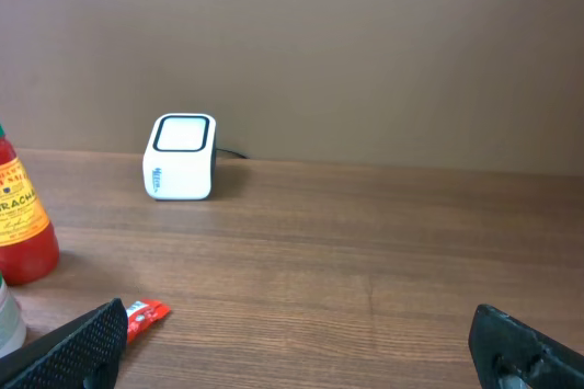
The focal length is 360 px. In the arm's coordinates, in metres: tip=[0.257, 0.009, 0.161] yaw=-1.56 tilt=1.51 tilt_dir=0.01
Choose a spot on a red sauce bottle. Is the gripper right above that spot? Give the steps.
Red sauce bottle: pixel (9, 222)
Where the gripper would land: below the image
Offset right in the image: about -0.251 m
Offset up in the image: about 0.190 m
Image right, in the arm's axes = (cos(yaw), sin(yaw)) = (cos(-1.56), sin(-1.56)) = (0.011, -1.000)
Image up, in the arm's axes = (-sin(yaw), cos(yaw)) = (1.000, 0.011)
Move = offset right * image right + offset up * image up = -0.251 * (0.011, -1.000) + 0.190 * (1.000, 0.011) = (0.187, 0.253) m
Goal = tip + move = (0.257, 0.009) + (0.187, 0.253) = (0.444, 0.262) m
Length of the move = sqrt(0.187^2 + 0.253^2) = 0.315 m
Lined up (within 0.02 m)? 0.315 >= 0.02, so no
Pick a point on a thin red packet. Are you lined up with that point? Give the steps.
Thin red packet: pixel (147, 311)
Where the gripper would land: below the image
Offset right in the image: about -0.123 m
Offset up in the image: about 0.150 m
Image right, in the arm's axes = (cos(yaw), sin(yaw)) = (cos(-1.56), sin(-1.56)) = (0.011, -1.000)
Image up, in the arm's axes = (-sin(yaw), cos(yaw)) = (1.000, 0.011)
Move = offset right * image right + offset up * image up = -0.123 * (0.011, -1.000) + 0.150 * (1.000, 0.011) = (0.149, 0.125) m
Goal = tip + move = (0.257, 0.009) + (0.149, 0.125) = (0.406, 0.134) m
Length of the move = sqrt(0.149^2 + 0.125^2) = 0.194 m
Lined up (within 0.02 m)? 0.194 >= 0.02, so no
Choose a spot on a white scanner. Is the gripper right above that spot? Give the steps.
White scanner: pixel (179, 155)
Where the gripper would land: below the image
Offset right in the image: about -0.158 m
Offset up in the image: about 0.374 m
Image right, in the arm's axes = (cos(yaw), sin(yaw)) = (cos(-1.56), sin(-1.56)) = (0.011, -1.000)
Image up, in the arm's axes = (-sin(yaw), cos(yaw)) = (1.000, 0.011)
Move = offset right * image right + offset up * image up = -0.158 * (0.011, -1.000) + 0.374 * (1.000, 0.011) = (0.372, 0.162) m
Goal = tip + move = (0.257, 0.009) + (0.372, 0.162) = (0.629, 0.171) m
Length of the move = sqrt(0.372^2 + 0.162^2) = 0.406 m
Lined up (within 0.02 m)? 0.406 >= 0.02, so no
